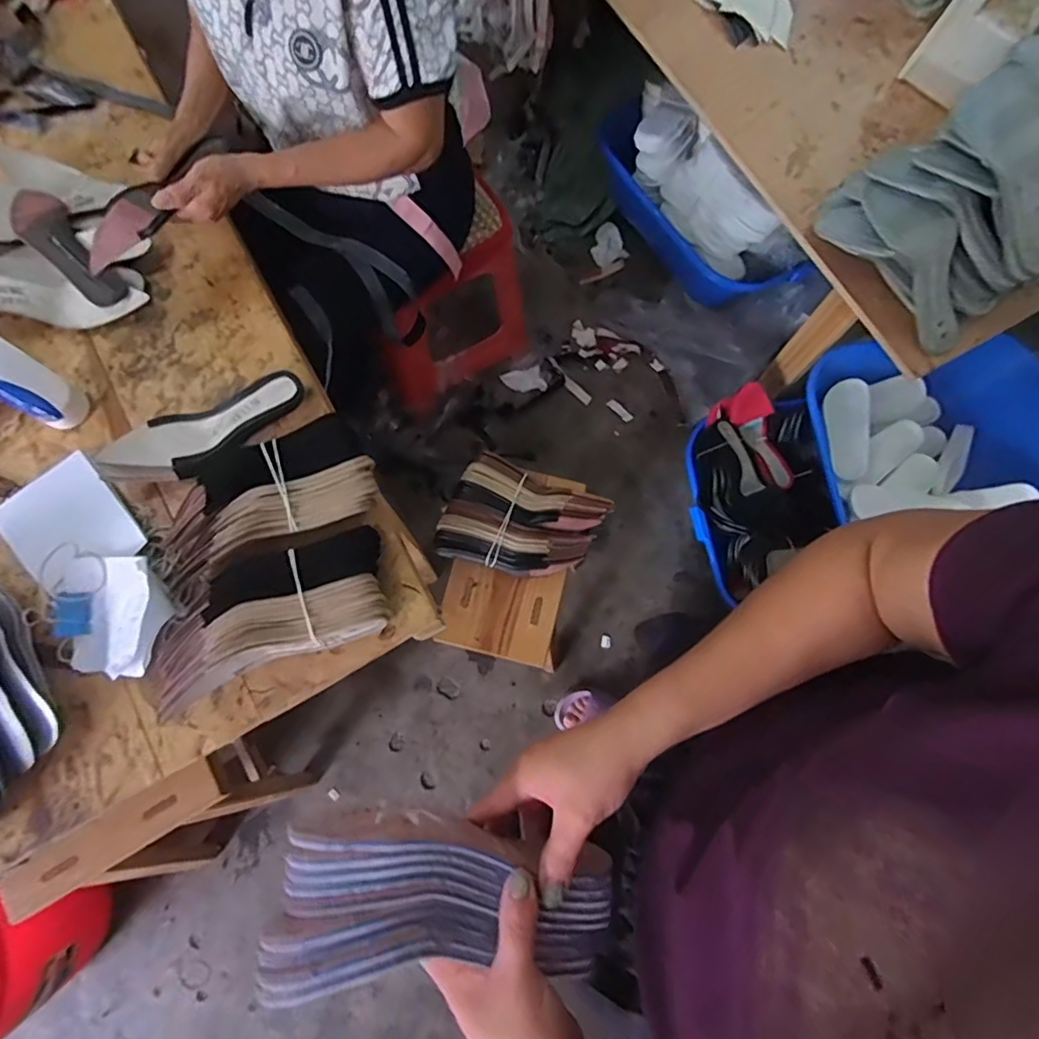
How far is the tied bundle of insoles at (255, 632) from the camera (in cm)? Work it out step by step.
Opposite edges: (151, 660), (378, 567)
Real size ≈ 27.7 cm
Apparent size = √((378 - 151)² + (660 - 567)²) = 245 px
Focal length ≈ 570 px
Depth = focal length × real size / apparent size = 570 × 27.7 / 245 = 64.4 cm
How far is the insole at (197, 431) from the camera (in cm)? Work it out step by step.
Opposite edges: (99, 473), (304, 395)
Real size ≈ 27.6 cm
Apparent size = √((304 - 99)² + (473 - 395)²) = 219 px
Depth = focal length × real size / apparent size = 570 × 27.6 / 219 = 71.8 cm
